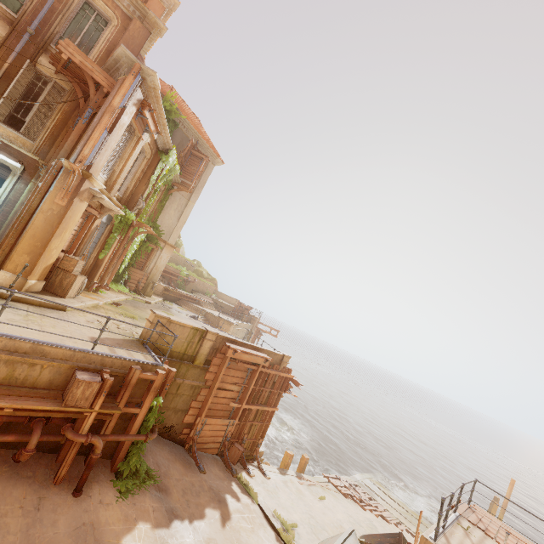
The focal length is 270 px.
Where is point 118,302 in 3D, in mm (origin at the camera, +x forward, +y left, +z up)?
(15180, 8562, -1684)

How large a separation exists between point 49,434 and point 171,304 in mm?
18261

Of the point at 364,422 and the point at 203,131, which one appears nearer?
the point at 203,131

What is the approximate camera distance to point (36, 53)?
10719 mm

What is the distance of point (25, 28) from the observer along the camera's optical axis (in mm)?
10359

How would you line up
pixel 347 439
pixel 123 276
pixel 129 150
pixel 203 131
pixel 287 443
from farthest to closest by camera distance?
pixel 347 439 > pixel 287 443 > pixel 203 131 > pixel 123 276 > pixel 129 150

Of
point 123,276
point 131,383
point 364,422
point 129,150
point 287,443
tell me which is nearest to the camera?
point 131,383

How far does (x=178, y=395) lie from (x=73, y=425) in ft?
15.5

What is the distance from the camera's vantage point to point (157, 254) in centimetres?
2138

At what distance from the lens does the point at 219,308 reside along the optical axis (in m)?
34.8

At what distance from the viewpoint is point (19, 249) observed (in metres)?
8.83

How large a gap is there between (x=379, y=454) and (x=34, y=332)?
41.1 meters

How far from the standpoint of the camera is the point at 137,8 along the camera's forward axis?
12.3 m

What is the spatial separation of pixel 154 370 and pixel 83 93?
479 inches

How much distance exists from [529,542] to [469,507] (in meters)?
1.67

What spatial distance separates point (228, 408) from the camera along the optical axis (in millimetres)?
12648

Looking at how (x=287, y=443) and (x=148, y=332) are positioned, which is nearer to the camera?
(x=148, y=332)

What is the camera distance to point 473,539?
25.6 ft

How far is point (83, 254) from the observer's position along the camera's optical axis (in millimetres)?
12312

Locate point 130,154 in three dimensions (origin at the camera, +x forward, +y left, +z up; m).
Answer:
(12.62, 6.57, 5.46)

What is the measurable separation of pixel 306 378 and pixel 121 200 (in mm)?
62377

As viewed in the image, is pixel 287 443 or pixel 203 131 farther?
pixel 287 443

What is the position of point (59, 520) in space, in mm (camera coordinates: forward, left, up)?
(5883, 4587, -5377)
